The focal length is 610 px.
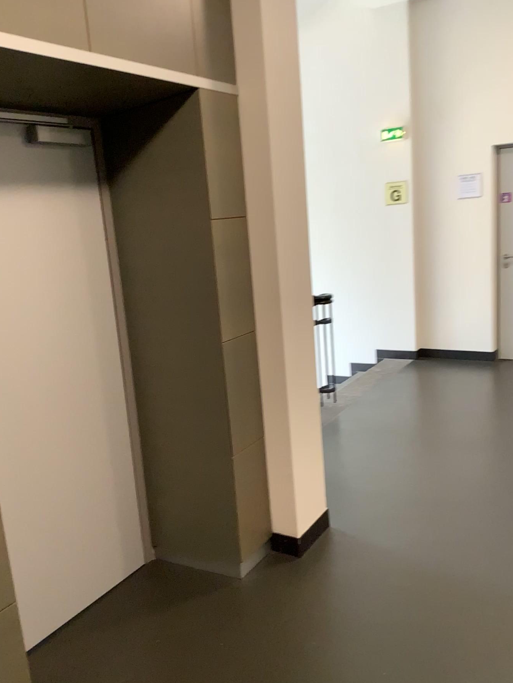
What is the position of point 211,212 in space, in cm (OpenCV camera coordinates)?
(-18, -52, 246)

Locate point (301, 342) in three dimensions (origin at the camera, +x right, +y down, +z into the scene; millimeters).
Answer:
(204, 4, 2798)

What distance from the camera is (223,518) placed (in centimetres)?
273

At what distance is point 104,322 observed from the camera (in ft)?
8.65

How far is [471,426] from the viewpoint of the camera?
4.28m

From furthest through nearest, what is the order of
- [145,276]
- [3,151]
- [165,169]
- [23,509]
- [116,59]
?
[145,276], [165,169], [23,509], [3,151], [116,59]

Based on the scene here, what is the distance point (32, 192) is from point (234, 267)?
83 cm

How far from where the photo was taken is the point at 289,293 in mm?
2750

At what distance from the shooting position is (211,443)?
2687 millimetres

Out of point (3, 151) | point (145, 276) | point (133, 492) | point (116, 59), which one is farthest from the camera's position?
point (133, 492)

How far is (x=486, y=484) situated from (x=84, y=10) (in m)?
2.99

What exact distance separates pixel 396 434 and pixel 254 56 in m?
2.72

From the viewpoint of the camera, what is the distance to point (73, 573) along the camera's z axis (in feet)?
8.35

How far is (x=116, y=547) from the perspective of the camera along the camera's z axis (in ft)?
9.06

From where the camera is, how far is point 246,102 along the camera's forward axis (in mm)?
2491

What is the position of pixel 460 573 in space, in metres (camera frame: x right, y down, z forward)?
(0.88, 1.00, 2.66)

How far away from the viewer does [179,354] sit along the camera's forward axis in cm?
267

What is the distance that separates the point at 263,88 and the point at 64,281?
1.12m

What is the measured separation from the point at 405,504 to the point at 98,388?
5.73 ft

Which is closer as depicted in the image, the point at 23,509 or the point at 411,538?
the point at 23,509

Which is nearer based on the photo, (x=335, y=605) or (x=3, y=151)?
(x=3, y=151)

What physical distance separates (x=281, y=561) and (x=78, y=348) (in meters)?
1.34

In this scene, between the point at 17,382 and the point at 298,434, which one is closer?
the point at 17,382
